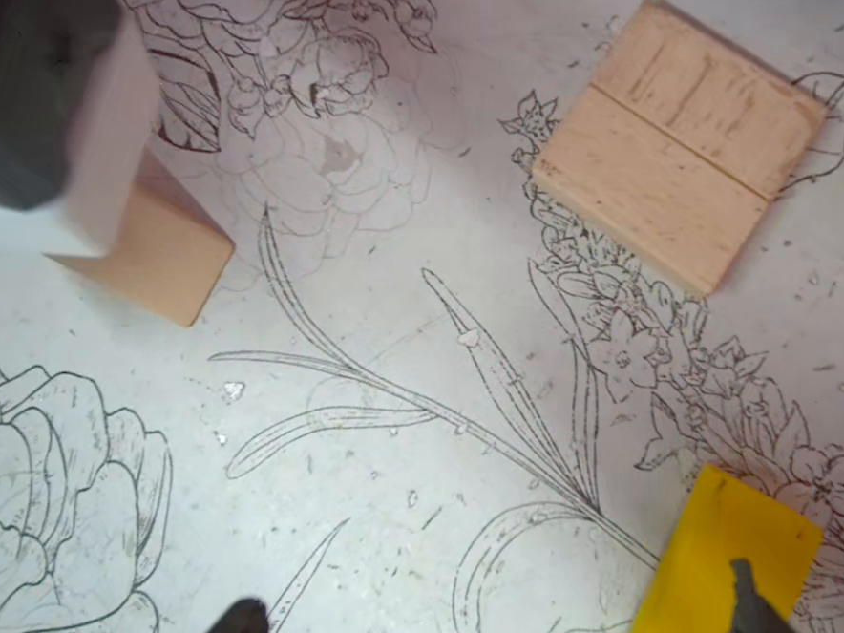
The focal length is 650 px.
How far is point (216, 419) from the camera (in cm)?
20.0
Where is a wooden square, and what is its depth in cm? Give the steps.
Pixel: (673, 152)
Endpoints: (615, 238), (740, 51)
Apparent span = sqrt((740 - 615)^2 + (238 - 51)^2) = 225 px
Real span ≈ 6.1 cm
Depth = focal length * real span / apparent span = 650 * 6.1 / 225 = 17.6 cm
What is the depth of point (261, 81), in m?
0.213
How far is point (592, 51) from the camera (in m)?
0.202
